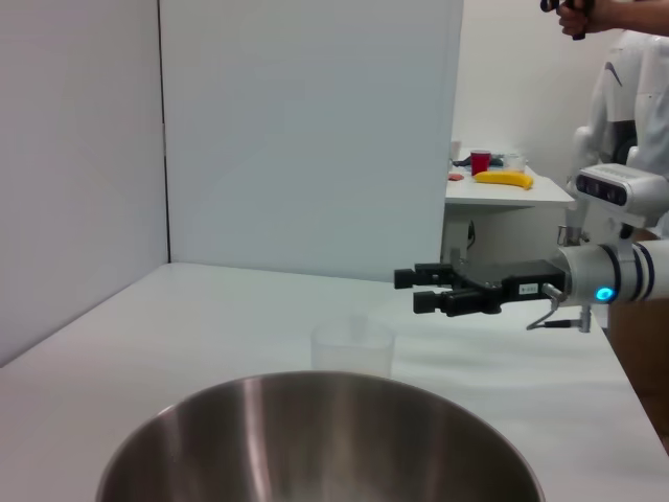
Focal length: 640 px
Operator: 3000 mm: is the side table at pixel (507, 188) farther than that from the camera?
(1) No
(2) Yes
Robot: 1
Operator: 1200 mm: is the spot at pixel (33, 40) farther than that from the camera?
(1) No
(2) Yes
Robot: 1
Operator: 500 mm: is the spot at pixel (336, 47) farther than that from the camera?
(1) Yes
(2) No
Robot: 1
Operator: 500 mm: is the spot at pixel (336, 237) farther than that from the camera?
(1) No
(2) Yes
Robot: 2
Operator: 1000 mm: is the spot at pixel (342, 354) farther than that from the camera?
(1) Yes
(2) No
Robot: 2
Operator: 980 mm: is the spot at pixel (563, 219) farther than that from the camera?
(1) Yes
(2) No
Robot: 1
